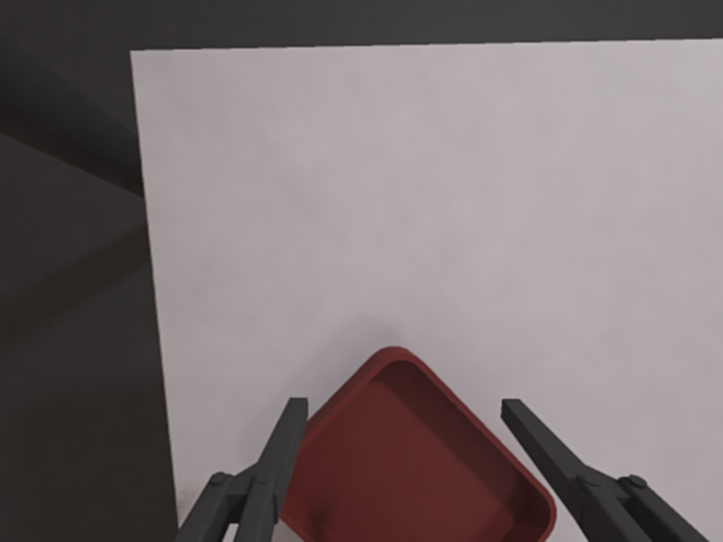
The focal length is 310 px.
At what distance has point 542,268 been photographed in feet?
0.906

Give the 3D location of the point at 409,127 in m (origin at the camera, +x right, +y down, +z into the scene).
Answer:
(0.041, -0.123, 0.265)

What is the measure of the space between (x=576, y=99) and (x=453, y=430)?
31.7 centimetres

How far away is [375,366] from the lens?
22.9 centimetres

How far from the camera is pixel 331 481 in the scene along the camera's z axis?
24.5 cm

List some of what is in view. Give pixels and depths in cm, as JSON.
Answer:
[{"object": "tray", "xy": [409, 466], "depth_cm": 25.3}]

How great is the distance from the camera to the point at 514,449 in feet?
0.878

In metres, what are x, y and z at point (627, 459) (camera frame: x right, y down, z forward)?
(0.241, 0.171, 0.281)

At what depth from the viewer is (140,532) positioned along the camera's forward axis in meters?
0.828

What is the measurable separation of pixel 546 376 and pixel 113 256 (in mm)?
1019

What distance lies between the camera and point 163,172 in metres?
0.240

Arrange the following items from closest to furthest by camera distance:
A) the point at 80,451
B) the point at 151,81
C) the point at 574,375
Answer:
the point at 151,81, the point at 574,375, the point at 80,451

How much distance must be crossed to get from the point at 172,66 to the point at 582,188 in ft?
1.192

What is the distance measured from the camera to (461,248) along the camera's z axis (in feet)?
0.877

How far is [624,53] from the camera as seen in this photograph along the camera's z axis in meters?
0.293

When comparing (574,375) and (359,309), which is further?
(574,375)

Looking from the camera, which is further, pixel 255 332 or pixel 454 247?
pixel 454 247

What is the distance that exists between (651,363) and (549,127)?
0.237 m
